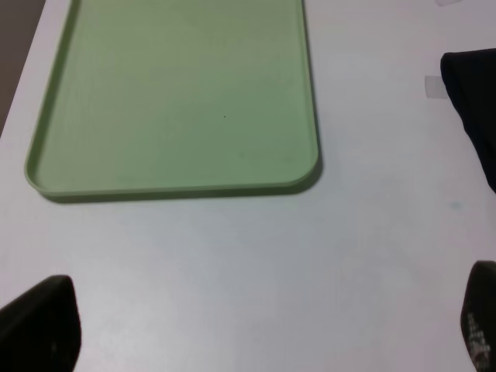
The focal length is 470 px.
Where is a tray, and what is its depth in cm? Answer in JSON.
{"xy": [178, 93], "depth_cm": 45.7}
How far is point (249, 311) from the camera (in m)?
0.341
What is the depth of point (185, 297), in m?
0.349
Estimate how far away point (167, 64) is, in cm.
47.8
